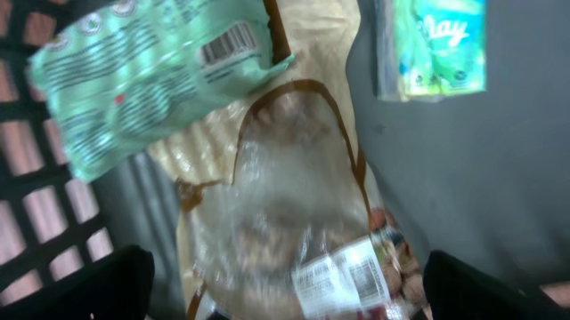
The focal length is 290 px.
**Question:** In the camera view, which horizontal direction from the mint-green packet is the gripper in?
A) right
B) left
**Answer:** B) left

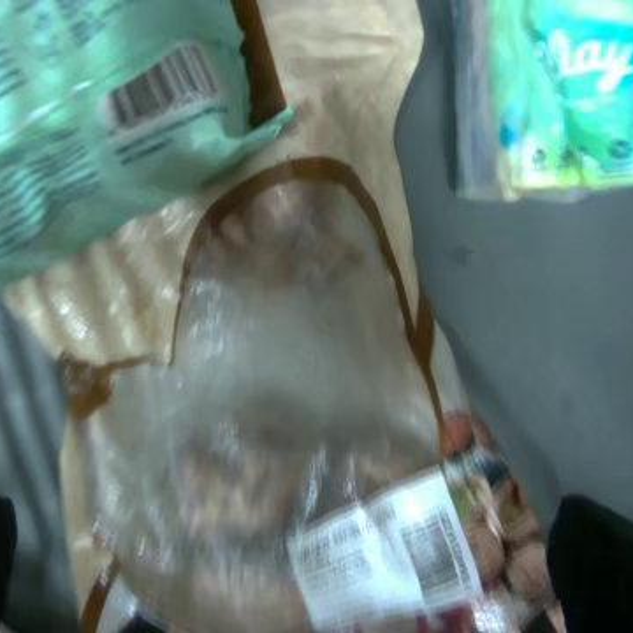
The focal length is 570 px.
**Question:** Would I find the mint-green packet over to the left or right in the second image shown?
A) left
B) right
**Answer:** B) right

